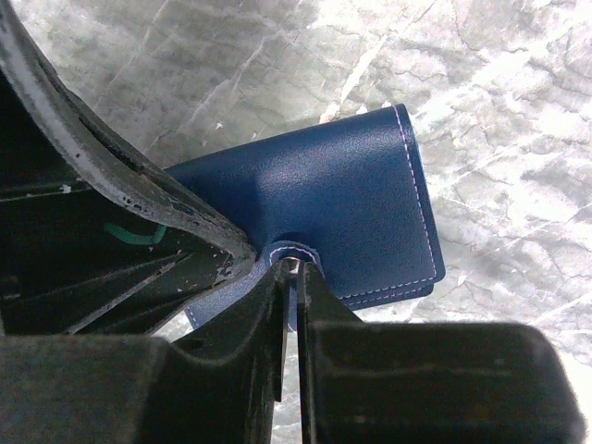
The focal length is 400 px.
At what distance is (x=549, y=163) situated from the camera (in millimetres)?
143

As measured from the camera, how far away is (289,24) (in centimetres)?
13.3

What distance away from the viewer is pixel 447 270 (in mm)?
164

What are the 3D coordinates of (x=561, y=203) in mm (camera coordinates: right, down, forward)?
(101, -7, 148)

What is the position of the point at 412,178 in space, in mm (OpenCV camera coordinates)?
(40, -15, 137)

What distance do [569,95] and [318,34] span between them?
8.8 cm

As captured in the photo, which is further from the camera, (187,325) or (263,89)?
(187,325)

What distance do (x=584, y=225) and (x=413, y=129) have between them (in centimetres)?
8.1

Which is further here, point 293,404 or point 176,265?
point 176,265

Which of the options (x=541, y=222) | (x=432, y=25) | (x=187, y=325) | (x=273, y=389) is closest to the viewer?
(x=273, y=389)

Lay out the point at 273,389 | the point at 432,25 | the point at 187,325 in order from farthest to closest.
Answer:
the point at 187,325 > the point at 432,25 > the point at 273,389

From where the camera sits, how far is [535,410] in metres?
0.030

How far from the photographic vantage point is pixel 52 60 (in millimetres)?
145

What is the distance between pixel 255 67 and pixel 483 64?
7.7cm

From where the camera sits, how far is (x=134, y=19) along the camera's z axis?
0.136m

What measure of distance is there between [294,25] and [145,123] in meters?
0.065

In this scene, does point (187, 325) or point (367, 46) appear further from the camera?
point (187, 325)

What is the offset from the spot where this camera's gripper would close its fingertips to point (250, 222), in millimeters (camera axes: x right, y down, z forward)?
(-16, -18, 1)

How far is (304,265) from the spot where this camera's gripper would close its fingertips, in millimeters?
9

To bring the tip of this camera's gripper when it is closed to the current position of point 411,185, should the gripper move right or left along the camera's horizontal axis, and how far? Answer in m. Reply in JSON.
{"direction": "right", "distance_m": 0.040}

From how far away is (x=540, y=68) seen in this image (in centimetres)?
13.0

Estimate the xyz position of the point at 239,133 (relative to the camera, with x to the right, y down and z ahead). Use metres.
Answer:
(-0.021, -0.033, 0.149)

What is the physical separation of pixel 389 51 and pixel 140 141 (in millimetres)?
97

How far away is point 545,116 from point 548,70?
1.5 centimetres

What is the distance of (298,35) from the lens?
134 mm

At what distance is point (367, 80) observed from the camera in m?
0.137

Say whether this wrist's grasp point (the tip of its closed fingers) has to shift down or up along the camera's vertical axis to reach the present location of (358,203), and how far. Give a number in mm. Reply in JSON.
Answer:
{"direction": "up", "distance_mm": 25}
